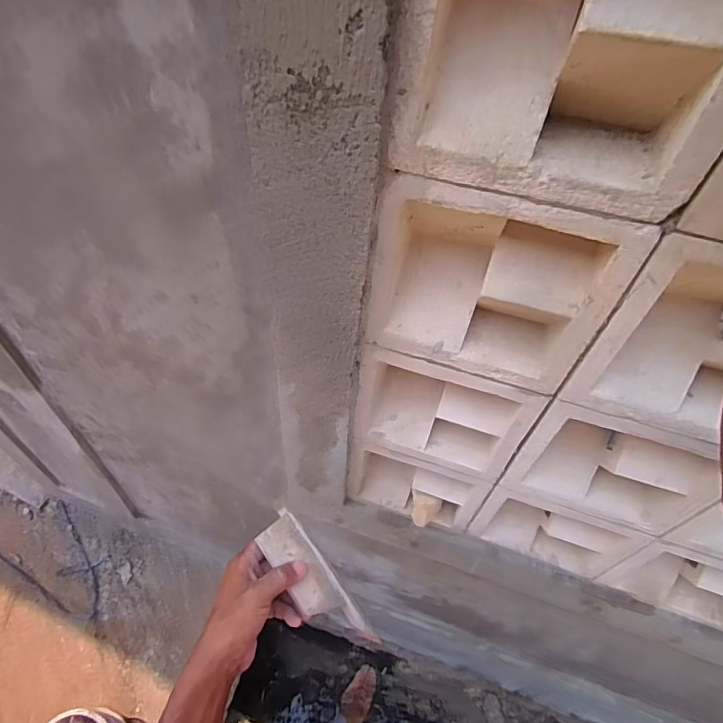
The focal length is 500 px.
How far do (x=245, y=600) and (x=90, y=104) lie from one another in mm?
451

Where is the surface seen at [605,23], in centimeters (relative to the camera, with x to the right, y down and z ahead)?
(13.1, -18.3, 28.9)

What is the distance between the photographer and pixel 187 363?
669mm

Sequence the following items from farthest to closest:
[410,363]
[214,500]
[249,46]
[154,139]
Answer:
[214,500]
[410,363]
[154,139]
[249,46]

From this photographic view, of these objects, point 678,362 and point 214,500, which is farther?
point 214,500

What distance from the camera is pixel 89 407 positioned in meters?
0.894

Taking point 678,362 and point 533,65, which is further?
point 678,362

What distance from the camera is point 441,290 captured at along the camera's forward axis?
49.8 cm

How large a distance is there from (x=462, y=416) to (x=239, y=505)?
61.0 cm

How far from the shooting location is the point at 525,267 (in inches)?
17.31

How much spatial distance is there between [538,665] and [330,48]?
1.334m

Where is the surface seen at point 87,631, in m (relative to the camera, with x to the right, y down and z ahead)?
(-0.731, 0.721, 1.257)

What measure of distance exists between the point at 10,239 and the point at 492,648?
1283 mm

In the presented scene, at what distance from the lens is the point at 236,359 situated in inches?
24.50

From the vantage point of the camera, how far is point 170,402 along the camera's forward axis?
0.771m

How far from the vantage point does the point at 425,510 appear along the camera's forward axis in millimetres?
773

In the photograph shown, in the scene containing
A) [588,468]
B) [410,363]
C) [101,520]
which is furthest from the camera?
[101,520]

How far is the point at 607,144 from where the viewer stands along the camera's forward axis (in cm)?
37.2

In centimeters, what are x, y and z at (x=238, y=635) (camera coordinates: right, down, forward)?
(-11.1, 24.6, 43.1)

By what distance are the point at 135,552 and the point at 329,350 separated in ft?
3.974

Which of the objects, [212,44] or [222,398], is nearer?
[212,44]

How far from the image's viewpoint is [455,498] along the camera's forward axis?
0.728 m

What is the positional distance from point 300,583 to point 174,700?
0.144 metres
